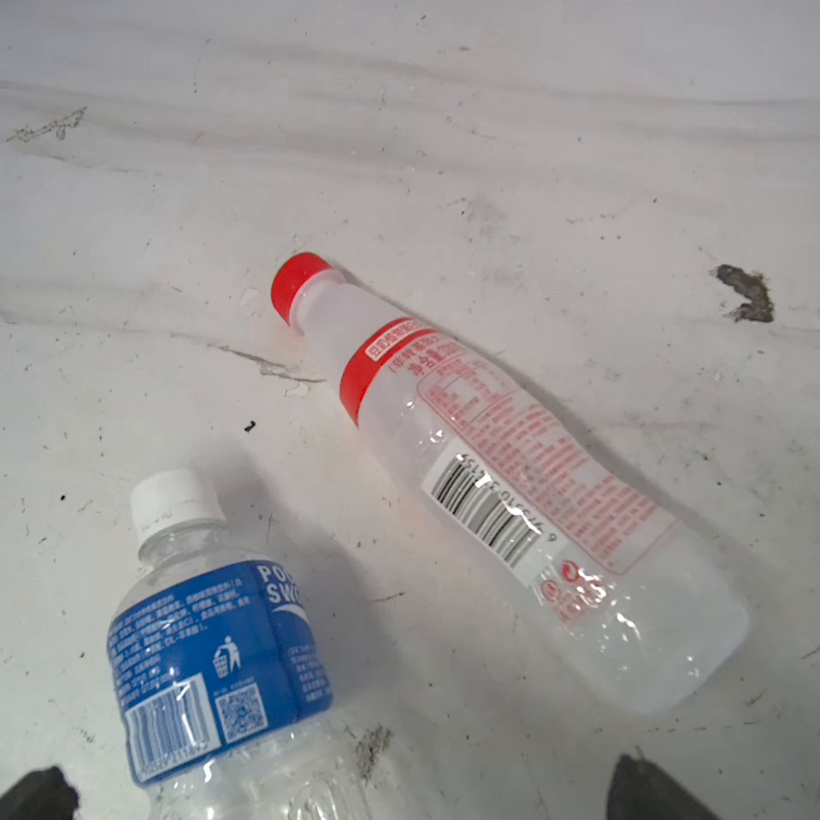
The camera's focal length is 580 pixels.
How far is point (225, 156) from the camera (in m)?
0.314
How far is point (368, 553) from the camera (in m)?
0.230
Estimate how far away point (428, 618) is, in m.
0.220
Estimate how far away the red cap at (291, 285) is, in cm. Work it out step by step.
Real span: about 2.7 cm
Endpoints: (274, 307), (316, 255)
Apparent span = sqrt((316 - 274)^2 + (307 - 255)^2) = 67 px
Distance from the camera = focal length * real span / apparent span = 580 * 2.7 / 67 = 23.4 cm
